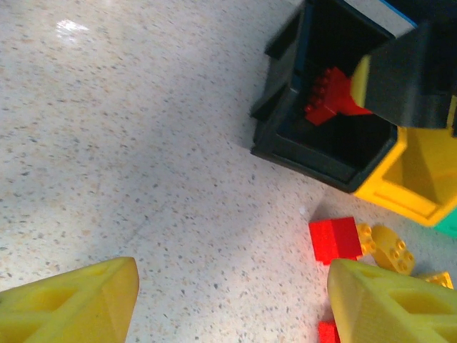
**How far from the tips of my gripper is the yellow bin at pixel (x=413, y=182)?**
Approx. 34.6 cm

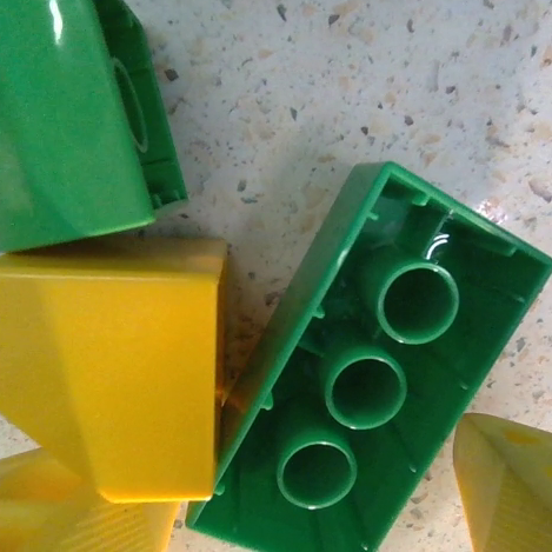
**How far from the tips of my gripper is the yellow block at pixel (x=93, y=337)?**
Approx. 5.2 cm

